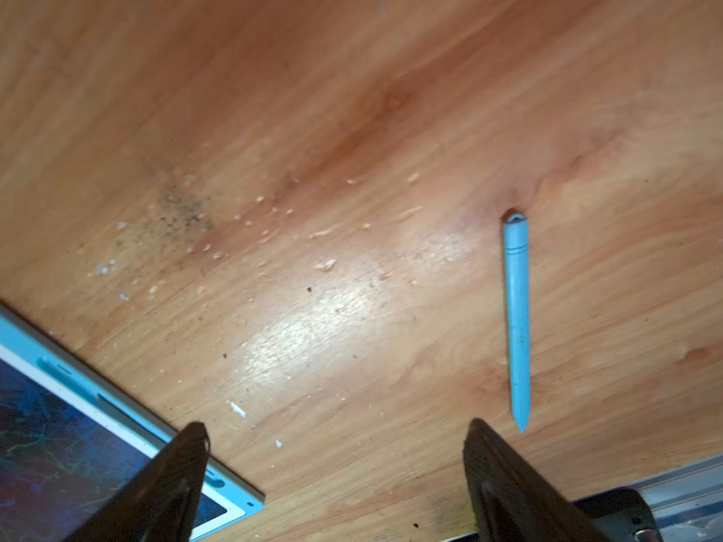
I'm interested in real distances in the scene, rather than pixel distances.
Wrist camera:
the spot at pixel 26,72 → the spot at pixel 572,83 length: 18 cm
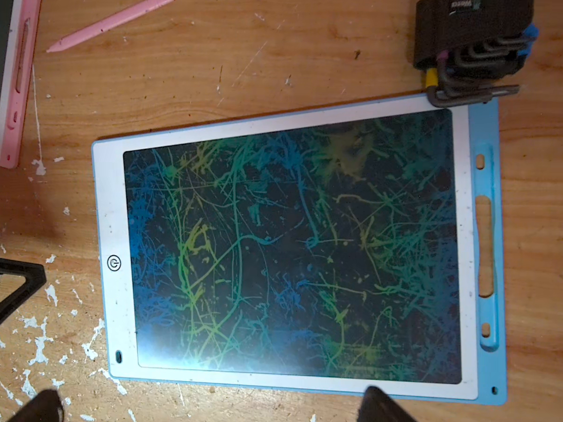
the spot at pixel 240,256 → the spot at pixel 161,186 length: 8 cm
